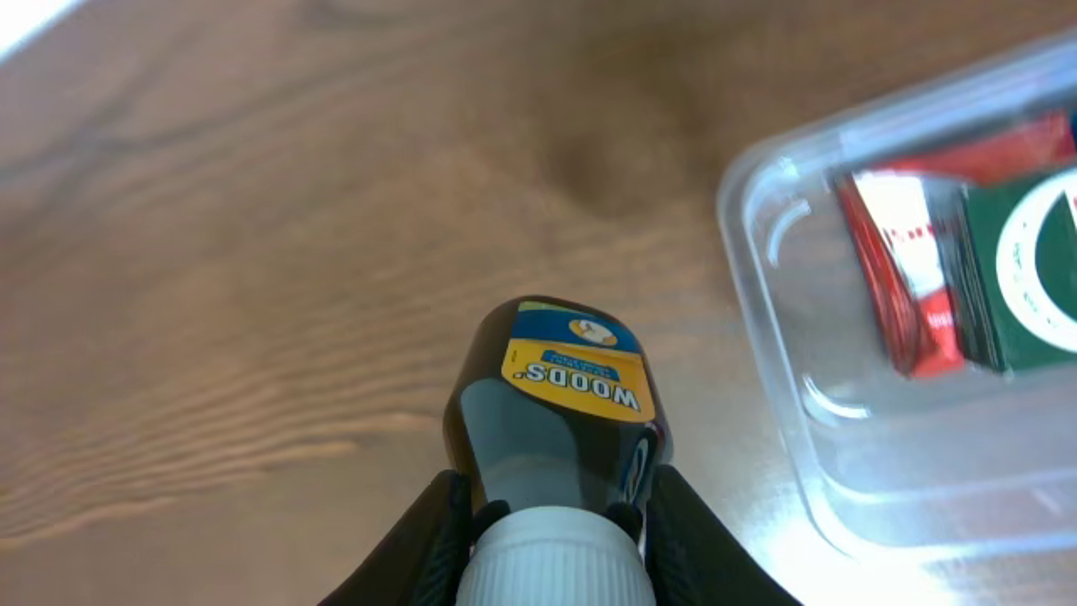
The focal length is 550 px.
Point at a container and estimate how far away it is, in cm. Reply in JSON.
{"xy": [936, 460], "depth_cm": 24.2}
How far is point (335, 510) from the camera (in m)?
0.341
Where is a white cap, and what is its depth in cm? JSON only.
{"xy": [556, 556], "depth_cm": 7.6}
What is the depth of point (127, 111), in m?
0.370
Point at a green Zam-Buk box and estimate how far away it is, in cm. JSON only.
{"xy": [1007, 241], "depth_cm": 16.9}
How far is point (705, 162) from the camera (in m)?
0.262
